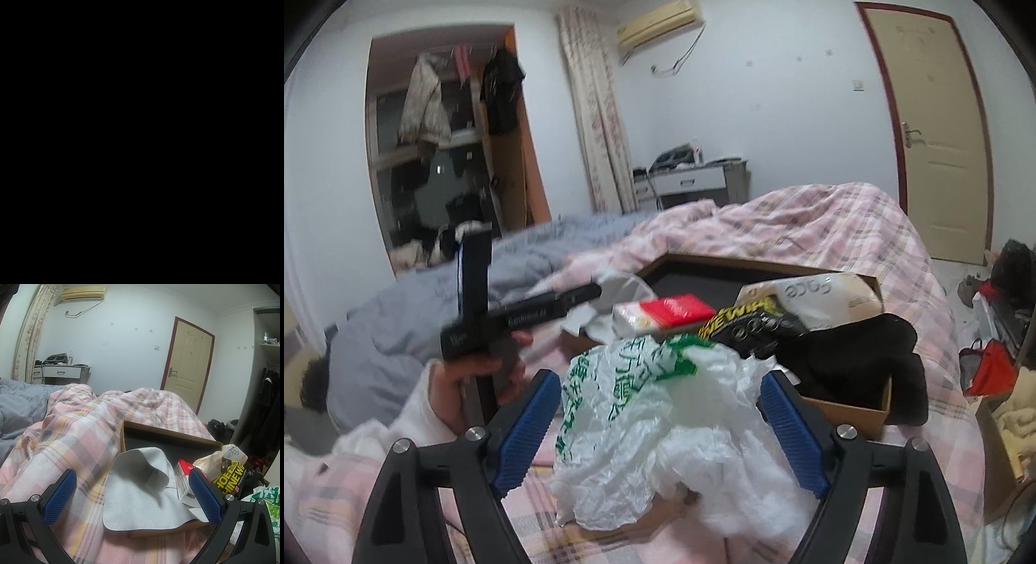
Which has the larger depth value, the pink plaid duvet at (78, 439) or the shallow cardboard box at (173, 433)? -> shallow cardboard box
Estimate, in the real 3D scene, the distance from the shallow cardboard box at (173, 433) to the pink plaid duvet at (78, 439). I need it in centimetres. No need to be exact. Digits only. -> 23
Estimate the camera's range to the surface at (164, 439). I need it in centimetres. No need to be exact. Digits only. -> 30
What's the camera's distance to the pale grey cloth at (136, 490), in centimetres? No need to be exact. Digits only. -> 12
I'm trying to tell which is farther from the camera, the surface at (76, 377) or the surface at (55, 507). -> surface at (76, 377)
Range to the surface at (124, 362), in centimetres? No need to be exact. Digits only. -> 188
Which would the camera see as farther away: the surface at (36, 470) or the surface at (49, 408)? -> surface at (49, 408)
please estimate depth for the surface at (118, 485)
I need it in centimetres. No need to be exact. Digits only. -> 12
